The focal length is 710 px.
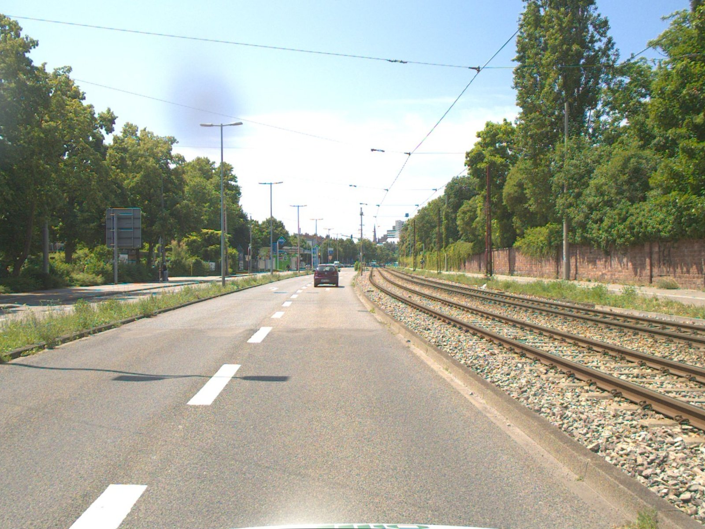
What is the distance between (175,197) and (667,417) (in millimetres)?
67742

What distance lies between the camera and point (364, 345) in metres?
14.2

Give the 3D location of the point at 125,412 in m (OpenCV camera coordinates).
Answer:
(-2.39, 1.48, 7.43)

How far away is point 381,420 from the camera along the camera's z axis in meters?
7.20

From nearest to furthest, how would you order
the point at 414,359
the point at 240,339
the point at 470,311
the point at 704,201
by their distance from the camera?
the point at 414,359 < the point at 240,339 < the point at 470,311 < the point at 704,201

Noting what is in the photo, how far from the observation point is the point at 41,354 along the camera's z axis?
1198 cm

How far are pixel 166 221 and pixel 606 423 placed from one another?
6547cm

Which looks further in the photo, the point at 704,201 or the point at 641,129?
the point at 641,129

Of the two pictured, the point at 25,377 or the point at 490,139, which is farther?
the point at 490,139

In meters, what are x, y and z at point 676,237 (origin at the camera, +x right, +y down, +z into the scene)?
(13.05, -1.03, 28.98)

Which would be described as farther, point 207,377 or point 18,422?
point 207,377

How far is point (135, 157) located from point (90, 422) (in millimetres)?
67397

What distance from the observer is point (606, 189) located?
121 feet

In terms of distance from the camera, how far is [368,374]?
10.1 meters

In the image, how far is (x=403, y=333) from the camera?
1572cm

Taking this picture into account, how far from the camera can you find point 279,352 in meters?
12.9

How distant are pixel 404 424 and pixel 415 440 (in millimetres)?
558

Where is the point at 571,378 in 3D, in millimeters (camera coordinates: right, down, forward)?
(2660, 1315, 8734)

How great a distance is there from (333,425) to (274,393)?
1831 mm

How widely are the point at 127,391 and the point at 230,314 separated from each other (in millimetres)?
13346

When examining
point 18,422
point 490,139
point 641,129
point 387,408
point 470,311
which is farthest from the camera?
point 490,139

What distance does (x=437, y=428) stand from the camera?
679 centimetres

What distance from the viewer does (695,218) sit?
2670cm
